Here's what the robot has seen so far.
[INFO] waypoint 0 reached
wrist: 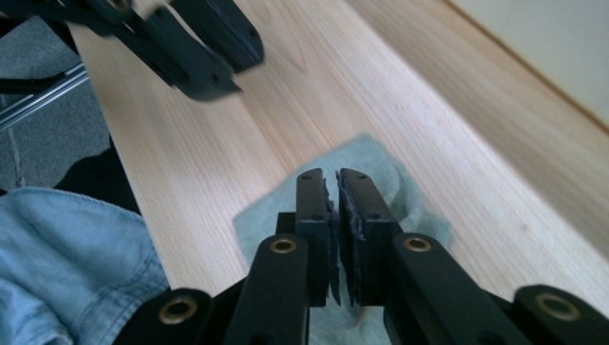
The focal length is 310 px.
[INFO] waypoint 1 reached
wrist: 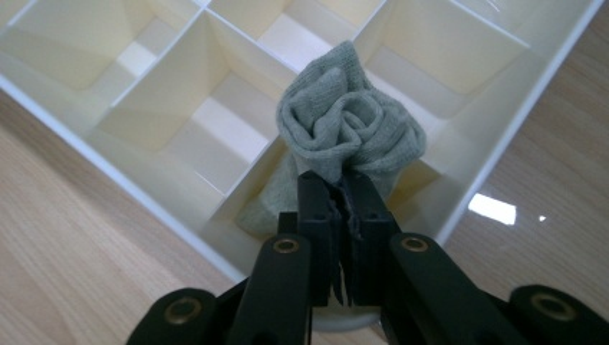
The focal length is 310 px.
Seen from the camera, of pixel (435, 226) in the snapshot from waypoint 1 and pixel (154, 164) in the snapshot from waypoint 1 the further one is pixel (154, 164) in the snapshot from waypoint 1.
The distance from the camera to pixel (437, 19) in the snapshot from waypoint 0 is 18.0 centimeters.
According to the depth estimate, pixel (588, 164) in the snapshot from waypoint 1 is 15.9 centimeters from the camera.
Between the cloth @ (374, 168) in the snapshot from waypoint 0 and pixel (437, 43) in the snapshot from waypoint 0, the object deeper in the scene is pixel (437, 43) in the snapshot from waypoint 0.
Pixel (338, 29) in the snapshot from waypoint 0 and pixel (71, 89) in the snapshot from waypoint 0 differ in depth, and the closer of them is pixel (338, 29) in the snapshot from waypoint 0.
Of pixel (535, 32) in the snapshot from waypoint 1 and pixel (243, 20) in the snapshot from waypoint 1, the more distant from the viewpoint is pixel (243, 20) in the snapshot from waypoint 1.
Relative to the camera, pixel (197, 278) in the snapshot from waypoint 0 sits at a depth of 15.8 centimeters.
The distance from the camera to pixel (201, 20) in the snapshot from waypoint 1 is 12.6 centimeters.
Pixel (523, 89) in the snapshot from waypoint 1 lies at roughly 9.4 centimeters from the camera.
